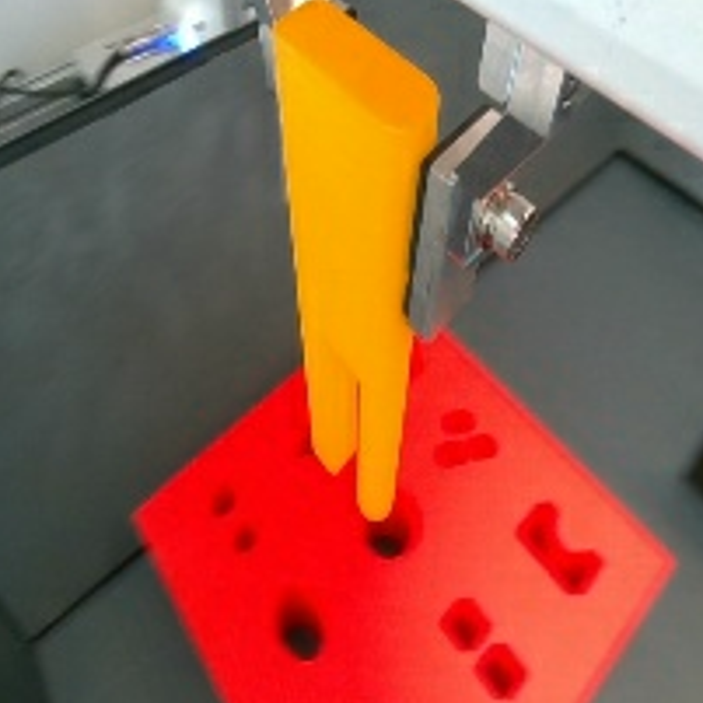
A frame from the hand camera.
### What's the depth of point 257,194 in this frame? Round it. Spell it out.
Forty-one centimetres.

### distance from point 187,410 to point 403,522? Round it. Spell it out.
Sixteen centimetres.

### How far off is point 204,36 from whoever took this picture? Round it. Spell it out.
Fifty-seven centimetres.

### Please tell me the depth of point 120,585 as seen from the camera. Round it. Spell it out.
Thirty-seven centimetres.

### is point 403,522 nearer to camera compared to point 662,379
(Y/N)
Y.

